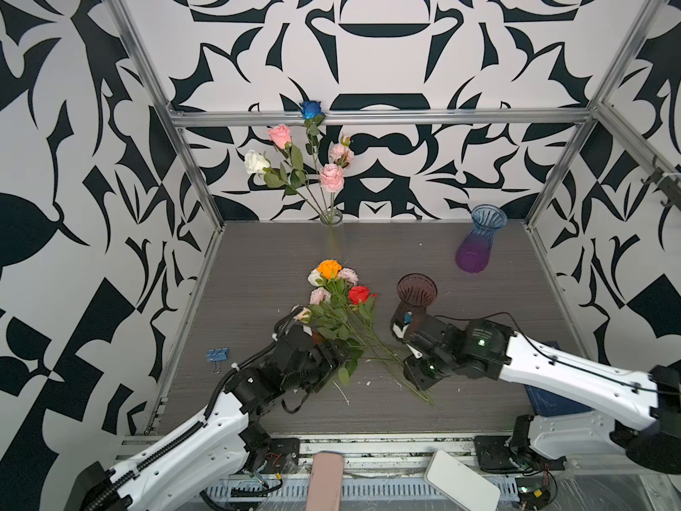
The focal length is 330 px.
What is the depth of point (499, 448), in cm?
75.4
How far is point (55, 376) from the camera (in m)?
0.604
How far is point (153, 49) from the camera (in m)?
0.839
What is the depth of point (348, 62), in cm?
86.4
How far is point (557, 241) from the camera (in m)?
1.143
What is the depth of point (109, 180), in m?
0.745
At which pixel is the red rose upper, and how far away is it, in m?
(358, 294), 0.978 m
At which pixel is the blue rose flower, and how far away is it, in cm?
(312, 110), 88.4 cm
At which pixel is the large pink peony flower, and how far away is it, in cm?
(331, 175), 88.1 cm
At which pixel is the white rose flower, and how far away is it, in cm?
(255, 162), 76.6 cm
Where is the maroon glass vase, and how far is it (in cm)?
(416, 291), 83.8 cm
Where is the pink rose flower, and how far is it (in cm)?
(281, 134), 84.2 cm
